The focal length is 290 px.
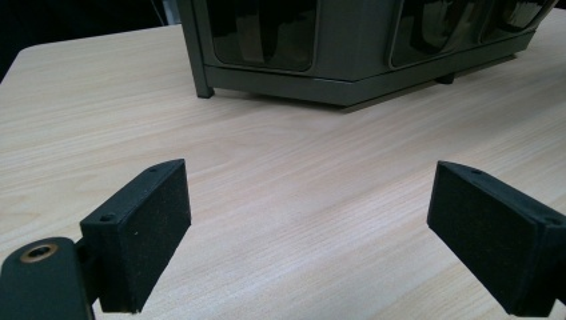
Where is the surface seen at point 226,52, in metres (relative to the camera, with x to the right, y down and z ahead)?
(-0.046, -0.087, 0.234)

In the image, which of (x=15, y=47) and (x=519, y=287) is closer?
(x=519, y=287)

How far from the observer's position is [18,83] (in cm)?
31.4

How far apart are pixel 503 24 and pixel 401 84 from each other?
0.142 metres

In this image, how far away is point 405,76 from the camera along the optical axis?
253mm

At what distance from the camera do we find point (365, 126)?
0.235 m

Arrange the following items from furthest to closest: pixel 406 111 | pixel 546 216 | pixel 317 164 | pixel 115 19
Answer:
1. pixel 115 19
2. pixel 406 111
3. pixel 317 164
4. pixel 546 216

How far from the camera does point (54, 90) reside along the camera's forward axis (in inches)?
11.81

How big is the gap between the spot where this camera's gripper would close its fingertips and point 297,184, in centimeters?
7.0

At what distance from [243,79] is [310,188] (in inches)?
4.79

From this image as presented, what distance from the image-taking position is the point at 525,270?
6.4 centimetres

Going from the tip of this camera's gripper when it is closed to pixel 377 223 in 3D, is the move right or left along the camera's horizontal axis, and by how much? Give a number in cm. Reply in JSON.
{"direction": "right", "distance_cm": 4.2}

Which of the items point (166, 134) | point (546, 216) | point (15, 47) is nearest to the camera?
point (546, 216)

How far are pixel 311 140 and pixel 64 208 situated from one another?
0.164 metres

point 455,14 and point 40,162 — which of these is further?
point 455,14

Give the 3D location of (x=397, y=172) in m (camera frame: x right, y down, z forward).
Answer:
(0.075, 0.008, 0.190)

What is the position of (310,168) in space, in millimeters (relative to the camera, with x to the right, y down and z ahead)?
(18, 5, 194)

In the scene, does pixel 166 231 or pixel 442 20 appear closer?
pixel 166 231

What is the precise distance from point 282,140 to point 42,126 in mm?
205

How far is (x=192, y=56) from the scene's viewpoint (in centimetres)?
24.7

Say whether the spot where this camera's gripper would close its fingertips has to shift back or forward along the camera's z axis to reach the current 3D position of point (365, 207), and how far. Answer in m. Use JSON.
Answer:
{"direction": "forward", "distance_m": 0.053}

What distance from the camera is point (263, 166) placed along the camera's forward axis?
0.648 feet

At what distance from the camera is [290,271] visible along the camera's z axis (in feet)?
0.447

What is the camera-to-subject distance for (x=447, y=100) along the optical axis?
26.9 centimetres

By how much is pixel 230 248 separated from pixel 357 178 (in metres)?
0.091

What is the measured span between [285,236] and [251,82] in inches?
5.75

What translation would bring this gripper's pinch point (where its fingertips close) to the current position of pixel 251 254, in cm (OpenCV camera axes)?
(-2.5, 3.9, 3.0)
